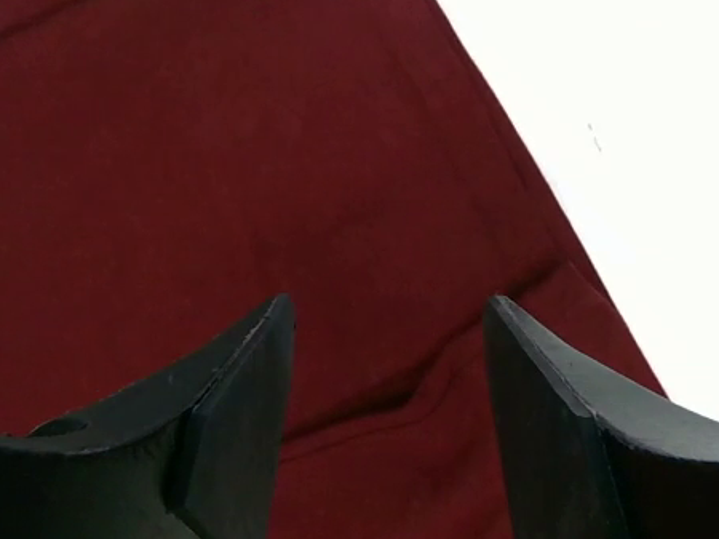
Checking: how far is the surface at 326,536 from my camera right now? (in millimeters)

247mm

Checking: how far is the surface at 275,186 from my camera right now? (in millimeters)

231mm

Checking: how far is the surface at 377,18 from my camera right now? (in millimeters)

218mm

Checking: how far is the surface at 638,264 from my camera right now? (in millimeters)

223mm

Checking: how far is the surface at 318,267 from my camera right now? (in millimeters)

234mm

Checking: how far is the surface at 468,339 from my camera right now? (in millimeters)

233mm

